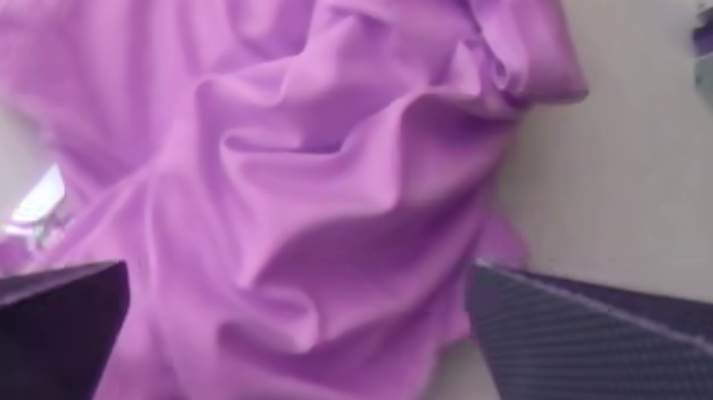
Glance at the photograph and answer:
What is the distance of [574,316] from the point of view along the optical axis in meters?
0.079

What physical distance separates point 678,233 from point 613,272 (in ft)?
0.322

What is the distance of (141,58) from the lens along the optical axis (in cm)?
23.2

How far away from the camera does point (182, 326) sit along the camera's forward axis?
0.204 metres

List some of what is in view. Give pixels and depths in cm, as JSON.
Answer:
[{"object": "white tag", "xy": [38, 202], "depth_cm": 21.2}]

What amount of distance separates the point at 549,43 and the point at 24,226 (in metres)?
0.230

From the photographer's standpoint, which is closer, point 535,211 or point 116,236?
point 116,236

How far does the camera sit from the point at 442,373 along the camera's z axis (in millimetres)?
291

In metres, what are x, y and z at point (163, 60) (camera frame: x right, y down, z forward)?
(-0.082, -0.059, 0.234)

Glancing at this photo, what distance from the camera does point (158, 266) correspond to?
209mm

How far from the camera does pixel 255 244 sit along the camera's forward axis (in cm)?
20.5

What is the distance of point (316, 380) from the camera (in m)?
0.218

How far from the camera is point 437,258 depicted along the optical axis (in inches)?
9.79

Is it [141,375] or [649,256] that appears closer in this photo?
[141,375]

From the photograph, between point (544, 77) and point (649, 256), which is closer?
point (544, 77)

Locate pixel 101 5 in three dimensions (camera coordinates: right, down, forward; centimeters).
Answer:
(-11.3, -8.5, 23.2)

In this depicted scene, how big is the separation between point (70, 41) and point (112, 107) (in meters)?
0.035

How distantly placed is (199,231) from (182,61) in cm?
7.4
